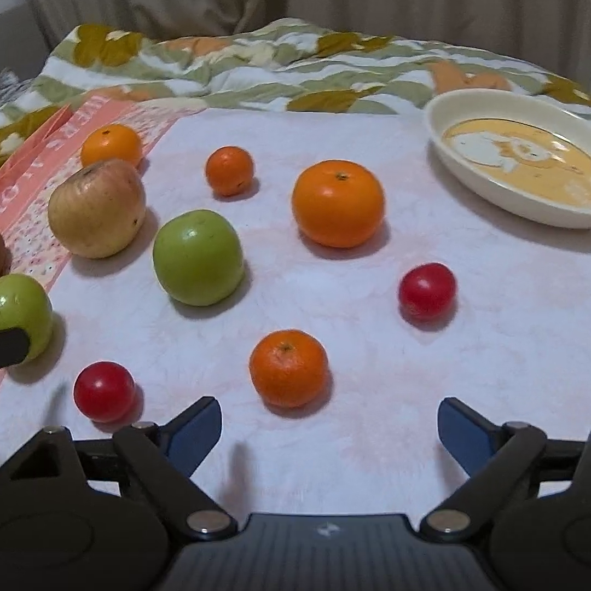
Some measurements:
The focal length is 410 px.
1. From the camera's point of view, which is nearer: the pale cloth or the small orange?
The small orange
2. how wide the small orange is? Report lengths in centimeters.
~3.6 centimeters
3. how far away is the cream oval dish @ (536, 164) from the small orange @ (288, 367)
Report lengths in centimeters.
~28.6 centimeters
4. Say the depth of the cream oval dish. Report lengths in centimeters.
~31.2 centimeters
